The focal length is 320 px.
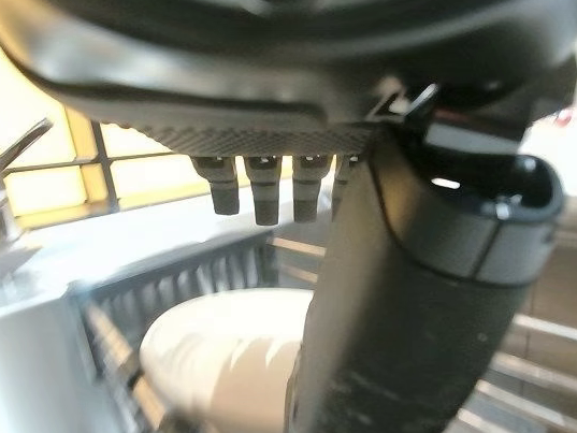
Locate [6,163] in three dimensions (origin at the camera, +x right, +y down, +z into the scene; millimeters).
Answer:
(-227, -42, 274)

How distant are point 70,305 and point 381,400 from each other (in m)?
0.332

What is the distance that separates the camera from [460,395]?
5.9 centimetres

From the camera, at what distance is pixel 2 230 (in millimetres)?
283

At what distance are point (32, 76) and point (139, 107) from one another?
1.6 centimetres

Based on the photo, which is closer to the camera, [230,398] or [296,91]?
[296,91]

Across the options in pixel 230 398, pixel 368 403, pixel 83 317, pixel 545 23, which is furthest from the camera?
pixel 83 317

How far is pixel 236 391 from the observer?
136 mm

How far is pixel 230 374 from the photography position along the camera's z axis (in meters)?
0.139

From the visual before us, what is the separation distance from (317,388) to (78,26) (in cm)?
7.5

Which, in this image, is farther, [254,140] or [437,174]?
[254,140]

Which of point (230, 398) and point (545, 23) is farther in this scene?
point (230, 398)

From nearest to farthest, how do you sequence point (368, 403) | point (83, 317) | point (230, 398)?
point (368, 403) → point (230, 398) → point (83, 317)

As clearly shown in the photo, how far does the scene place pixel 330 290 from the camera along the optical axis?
65 mm

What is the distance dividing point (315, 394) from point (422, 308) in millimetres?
35

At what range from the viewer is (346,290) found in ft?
0.196

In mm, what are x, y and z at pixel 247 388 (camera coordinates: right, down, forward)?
(-17, 73, 134)

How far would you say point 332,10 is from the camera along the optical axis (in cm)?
4.3

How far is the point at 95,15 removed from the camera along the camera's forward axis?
1.75 inches

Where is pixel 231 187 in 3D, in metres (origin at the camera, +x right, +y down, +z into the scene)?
(-0.023, -0.012, 0.136)

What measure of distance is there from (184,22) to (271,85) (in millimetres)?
14

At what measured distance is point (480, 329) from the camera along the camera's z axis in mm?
53
